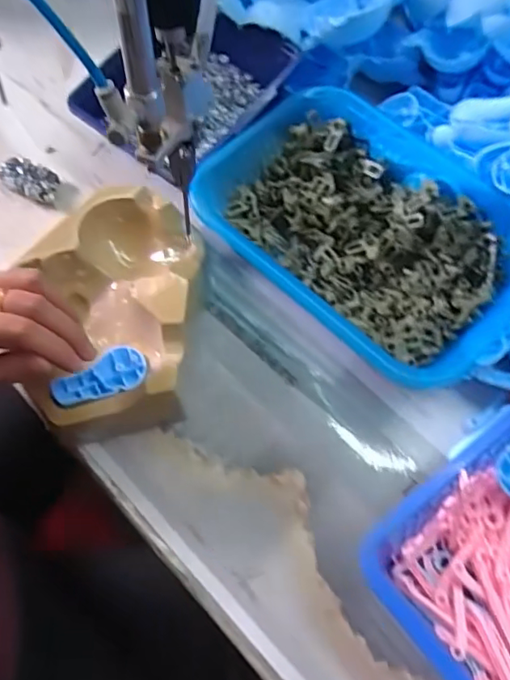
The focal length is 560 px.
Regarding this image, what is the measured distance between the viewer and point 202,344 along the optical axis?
1.494 feet

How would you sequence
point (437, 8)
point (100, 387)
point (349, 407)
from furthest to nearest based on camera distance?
point (437, 8), point (349, 407), point (100, 387)

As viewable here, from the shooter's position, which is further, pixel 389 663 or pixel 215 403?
pixel 215 403

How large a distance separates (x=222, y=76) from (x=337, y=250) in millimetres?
204

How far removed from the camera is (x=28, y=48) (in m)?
0.569

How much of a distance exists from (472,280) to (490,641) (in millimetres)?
253

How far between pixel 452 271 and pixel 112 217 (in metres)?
0.271

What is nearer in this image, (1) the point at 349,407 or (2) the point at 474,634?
(2) the point at 474,634

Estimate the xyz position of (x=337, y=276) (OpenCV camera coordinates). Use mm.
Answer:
(66, -51, 459)

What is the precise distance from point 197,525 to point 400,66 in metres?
0.478

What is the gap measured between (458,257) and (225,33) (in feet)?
0.942

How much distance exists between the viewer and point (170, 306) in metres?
0.408

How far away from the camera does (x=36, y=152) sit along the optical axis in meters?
0.534

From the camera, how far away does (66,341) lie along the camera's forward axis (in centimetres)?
34.6

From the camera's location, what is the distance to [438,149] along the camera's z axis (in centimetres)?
49.8

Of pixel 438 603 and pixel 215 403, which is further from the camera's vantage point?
pixel 215 403

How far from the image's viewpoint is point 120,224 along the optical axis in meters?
0.453

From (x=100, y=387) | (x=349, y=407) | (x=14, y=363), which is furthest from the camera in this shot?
(x=349, y=407)

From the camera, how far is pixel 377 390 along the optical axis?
446 mm

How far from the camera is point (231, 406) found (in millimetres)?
438

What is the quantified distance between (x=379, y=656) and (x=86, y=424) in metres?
0.258

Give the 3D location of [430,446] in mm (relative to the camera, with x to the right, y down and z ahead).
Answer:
(135, 83, 437)

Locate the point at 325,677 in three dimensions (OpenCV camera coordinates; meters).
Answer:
(0.046, 0.221, 0.358)
